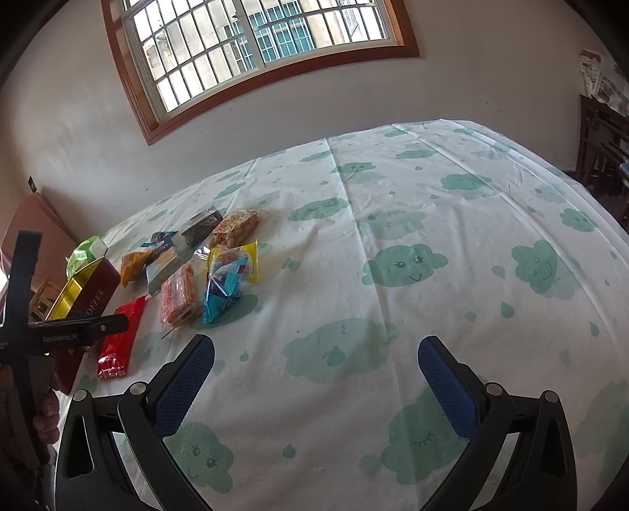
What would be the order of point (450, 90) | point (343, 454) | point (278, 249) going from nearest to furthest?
1. point (343, 454)
2. point (278, 249)
3. point (450, 90)

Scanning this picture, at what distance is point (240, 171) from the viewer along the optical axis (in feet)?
1.712

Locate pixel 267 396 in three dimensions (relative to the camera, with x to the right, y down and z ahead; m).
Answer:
(-0.030, 0.080, 0.132)

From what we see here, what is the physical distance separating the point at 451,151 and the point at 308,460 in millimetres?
428

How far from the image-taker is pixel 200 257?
26.4cm

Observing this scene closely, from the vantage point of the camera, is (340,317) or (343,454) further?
(340,317)

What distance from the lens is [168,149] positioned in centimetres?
109.2

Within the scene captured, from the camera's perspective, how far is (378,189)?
27.6 cm

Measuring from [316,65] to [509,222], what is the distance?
3.687 feet

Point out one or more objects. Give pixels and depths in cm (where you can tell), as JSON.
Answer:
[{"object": "cloud-print tablecloth", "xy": [433, 236], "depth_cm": 19.4}, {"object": "red packet", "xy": [122, 338], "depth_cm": 19.1}, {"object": "window", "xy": [256, 43]}]

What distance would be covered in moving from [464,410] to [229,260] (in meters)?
0.208

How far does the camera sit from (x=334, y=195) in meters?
0.293

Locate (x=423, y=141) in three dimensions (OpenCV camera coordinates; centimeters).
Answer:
(20.2, -23.5, 37.7)

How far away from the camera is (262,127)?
1.053m

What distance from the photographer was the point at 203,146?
110.4 centimetres

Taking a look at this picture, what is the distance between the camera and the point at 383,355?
0.133m

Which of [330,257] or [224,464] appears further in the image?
[330,257]

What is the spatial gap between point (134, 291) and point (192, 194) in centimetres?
31.2
